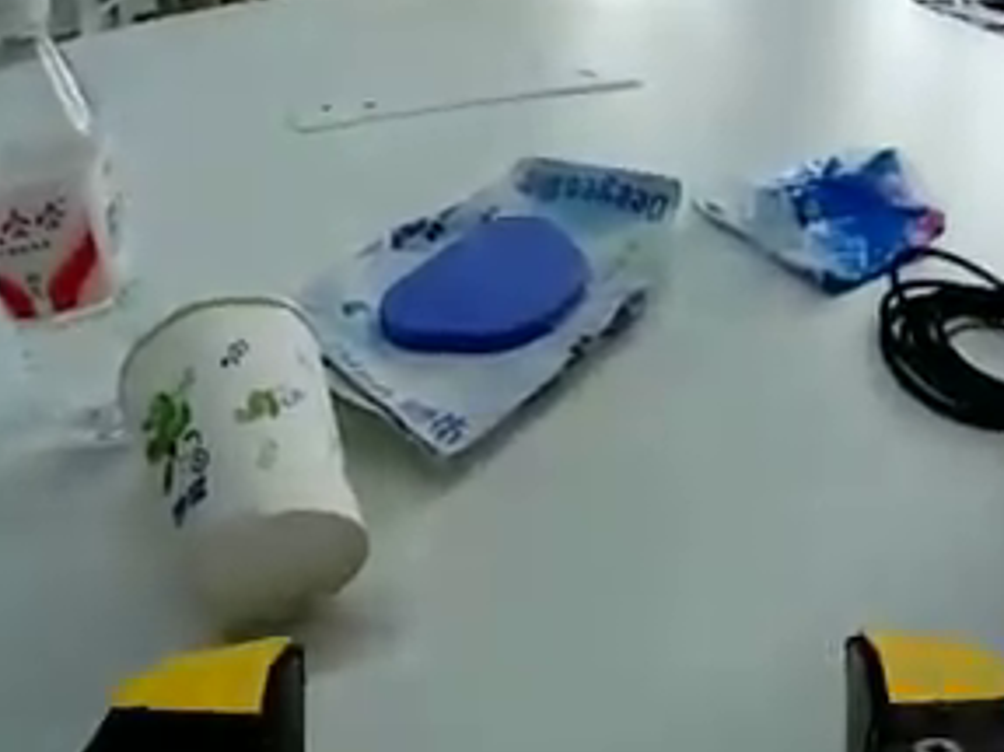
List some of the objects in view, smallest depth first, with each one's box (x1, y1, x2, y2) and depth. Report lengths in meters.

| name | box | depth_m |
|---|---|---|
| white paper cup | [119, 297, 367, 612] | 0.187 |
| blue and white packet | [297, 157, 682, 462] | 0.265 |
| blue oval object | [378, 217, 591, 353] | 0.329 |
| blue and white packet | [700, 147, 945, 294] | 0.408 |

